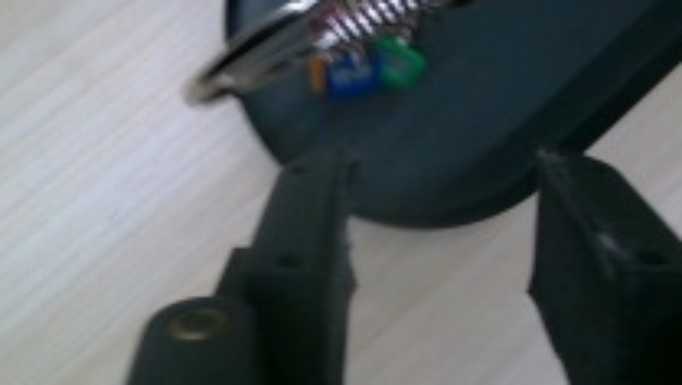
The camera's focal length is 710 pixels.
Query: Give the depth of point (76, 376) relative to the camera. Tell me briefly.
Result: In this image, the depth of point (76, 376) is roughly 30 centimeters.
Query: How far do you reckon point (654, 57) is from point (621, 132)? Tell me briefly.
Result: The direct distance between point (654, 57) and point (621, 132) works out to 3 centimeters.
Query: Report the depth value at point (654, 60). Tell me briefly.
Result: Relative to the camera, point (654, 60) sits at a depth of 29 centimeters.
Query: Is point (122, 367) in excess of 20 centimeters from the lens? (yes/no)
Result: Yes
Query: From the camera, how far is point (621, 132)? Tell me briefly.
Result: The distance between the lens and point (621, 132) is 30 centimeters.
